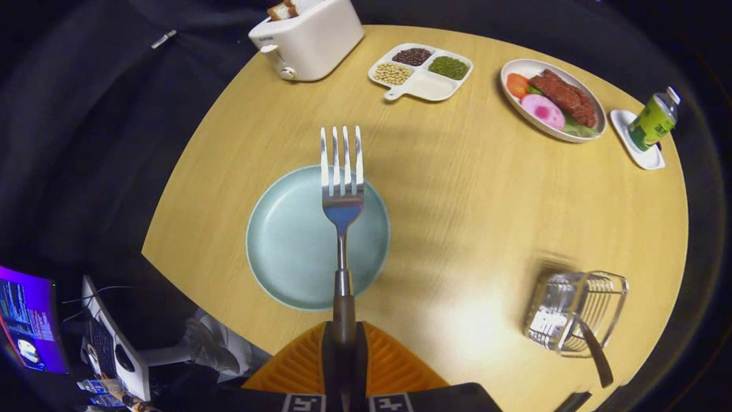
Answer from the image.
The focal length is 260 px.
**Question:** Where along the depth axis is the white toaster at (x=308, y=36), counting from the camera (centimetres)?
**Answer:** About 34.5 centimetres.

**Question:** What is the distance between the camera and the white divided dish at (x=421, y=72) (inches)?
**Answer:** Maybe 15.7 inches.

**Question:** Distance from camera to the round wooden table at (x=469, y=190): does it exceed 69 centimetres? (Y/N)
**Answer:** N

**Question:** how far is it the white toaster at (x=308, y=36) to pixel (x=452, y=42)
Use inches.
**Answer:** ~12.5 inches

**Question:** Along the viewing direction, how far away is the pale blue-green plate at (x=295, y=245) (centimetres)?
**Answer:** The pale blue-green plate at (x=295, y=245) sits about 34.4 centimetres away.

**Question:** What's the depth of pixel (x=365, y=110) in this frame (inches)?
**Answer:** I'd estimate 16.2 inches.

